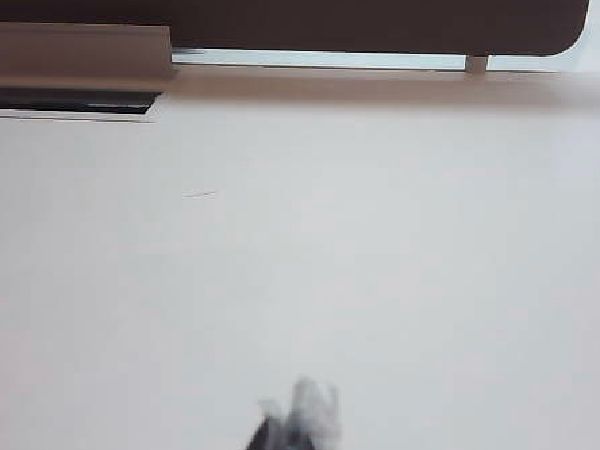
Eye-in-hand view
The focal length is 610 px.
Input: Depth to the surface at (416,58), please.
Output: Estimated at 691 mm.
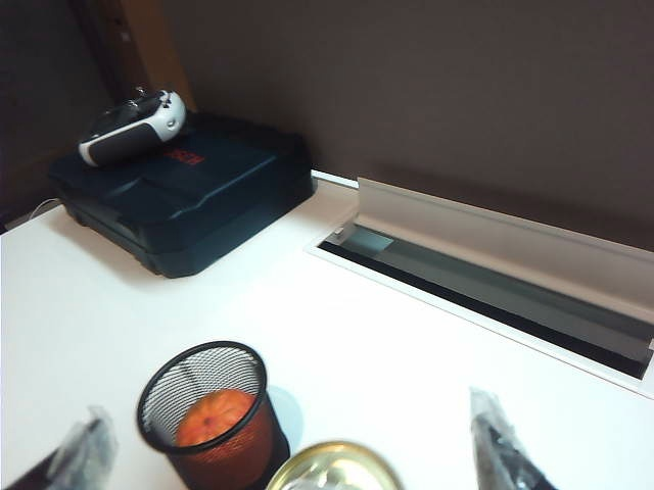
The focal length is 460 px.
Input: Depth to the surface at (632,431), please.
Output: Estimated at 348 mm.
